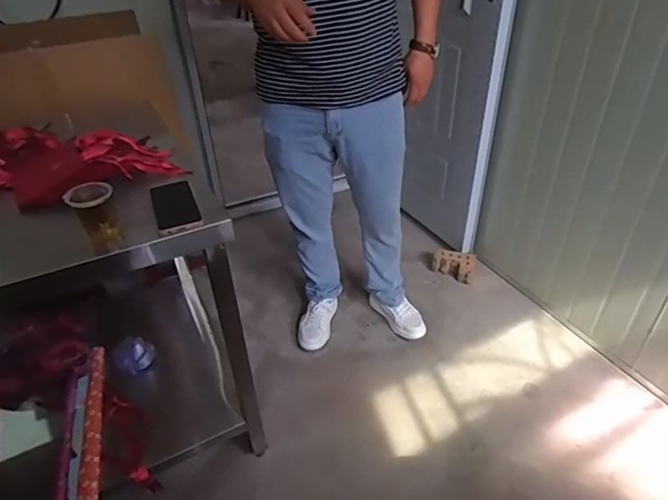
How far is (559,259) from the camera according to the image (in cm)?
173.8

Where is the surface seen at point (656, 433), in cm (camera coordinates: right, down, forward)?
(98.4, 56.0, 140.2)

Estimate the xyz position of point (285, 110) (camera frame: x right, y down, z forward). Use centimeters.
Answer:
(-12.7, -37.3, 129.6)

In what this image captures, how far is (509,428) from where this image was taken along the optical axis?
4.663 feet

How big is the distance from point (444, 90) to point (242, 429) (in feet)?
4.80

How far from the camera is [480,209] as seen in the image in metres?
1.98

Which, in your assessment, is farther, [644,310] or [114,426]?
[644,310]

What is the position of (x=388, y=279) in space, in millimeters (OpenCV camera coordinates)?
(200, 107, 1727)

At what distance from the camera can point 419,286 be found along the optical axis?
2.06 m

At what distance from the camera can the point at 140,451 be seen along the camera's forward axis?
1.19 m

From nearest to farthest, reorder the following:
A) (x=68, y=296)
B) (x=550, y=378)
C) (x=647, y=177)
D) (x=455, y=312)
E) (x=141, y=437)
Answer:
(x=141, y=437)
(x=647, y=177)
(x=550, y=378)
(x=68, y=296)
(x=455, y=312)

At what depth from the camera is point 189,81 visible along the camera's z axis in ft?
7.48

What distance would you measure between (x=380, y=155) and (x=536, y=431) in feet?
3.15

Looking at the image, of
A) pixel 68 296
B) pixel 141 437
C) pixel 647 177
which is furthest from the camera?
pixel 68 296

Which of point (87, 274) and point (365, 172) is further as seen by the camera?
point (365, 172)

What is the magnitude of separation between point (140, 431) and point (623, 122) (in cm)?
156.9

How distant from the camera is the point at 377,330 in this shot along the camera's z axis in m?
1.79

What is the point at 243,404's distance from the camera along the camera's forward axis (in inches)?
51.37

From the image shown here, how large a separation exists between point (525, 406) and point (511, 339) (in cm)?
31.2

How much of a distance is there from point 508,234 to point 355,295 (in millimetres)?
671

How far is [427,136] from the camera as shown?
2059 mm

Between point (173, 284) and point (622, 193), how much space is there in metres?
1.61

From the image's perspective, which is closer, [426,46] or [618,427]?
[426,46]
